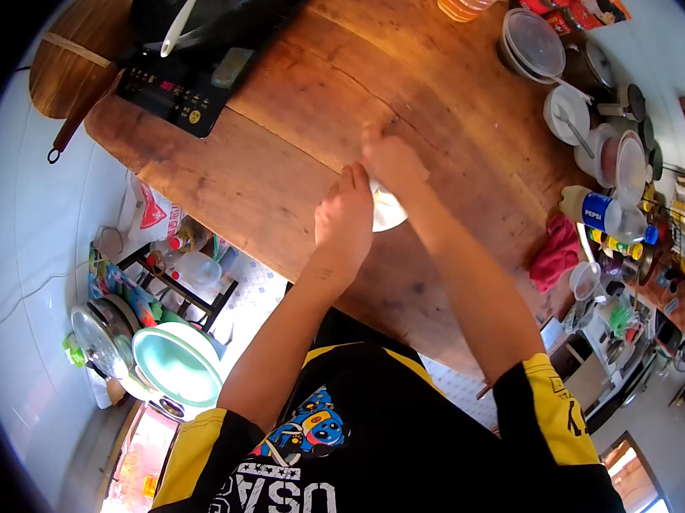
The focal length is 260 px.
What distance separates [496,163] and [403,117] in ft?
0.65

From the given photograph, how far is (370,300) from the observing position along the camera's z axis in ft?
1.68

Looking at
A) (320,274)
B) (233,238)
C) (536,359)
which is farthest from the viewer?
(233,238)

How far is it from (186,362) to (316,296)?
0.89 m

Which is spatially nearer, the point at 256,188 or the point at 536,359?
the point at 536,359

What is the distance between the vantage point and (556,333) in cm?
56.8

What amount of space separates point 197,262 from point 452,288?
3.109ft

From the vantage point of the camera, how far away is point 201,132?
1.174ft

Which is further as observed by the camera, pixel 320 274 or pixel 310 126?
pixel 310 126

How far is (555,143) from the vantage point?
0.38 metres

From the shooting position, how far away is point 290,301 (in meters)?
0.29

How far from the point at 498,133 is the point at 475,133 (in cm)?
5.0

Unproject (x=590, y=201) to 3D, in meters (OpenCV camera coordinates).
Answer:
(0.471, -0.113, 0.330)

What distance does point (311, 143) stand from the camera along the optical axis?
404mm

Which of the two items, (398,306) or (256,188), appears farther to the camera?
(398,306)

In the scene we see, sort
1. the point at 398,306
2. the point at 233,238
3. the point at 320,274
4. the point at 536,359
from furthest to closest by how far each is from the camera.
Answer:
the point at 398,306
the point at 233,238
the point at 320,274
the point at 536,359

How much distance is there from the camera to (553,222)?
440 mm

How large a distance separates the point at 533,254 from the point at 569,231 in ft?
0.39

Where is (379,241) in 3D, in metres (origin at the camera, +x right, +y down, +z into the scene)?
(0.068, -0.028, 0.480)

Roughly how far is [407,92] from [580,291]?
705 mm

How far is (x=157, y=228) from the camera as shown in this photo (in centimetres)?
73.8

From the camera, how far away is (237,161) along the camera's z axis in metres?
0.42

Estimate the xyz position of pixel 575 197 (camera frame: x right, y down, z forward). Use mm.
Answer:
(473, -128, 375)
